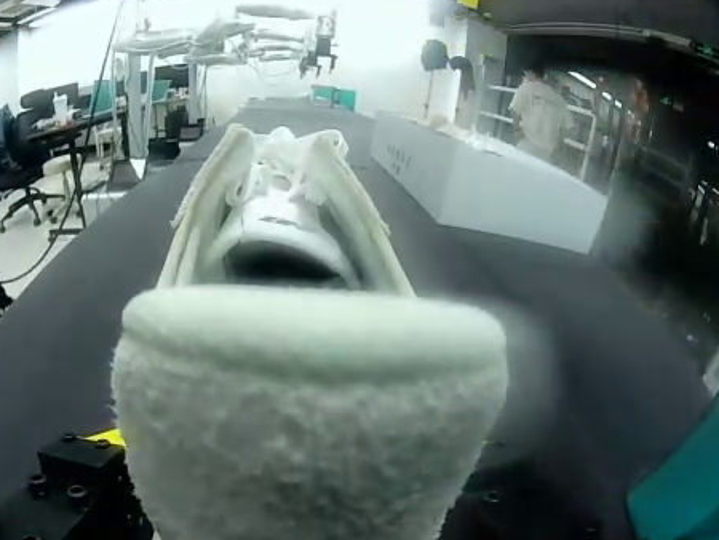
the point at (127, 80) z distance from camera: 1.421 m
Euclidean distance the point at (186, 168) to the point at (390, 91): 4.295 m
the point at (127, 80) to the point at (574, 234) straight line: 2.207 m
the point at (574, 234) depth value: 0.427 m
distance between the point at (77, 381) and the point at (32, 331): 0.066 m
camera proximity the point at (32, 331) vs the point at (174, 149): the point at (32, 331)
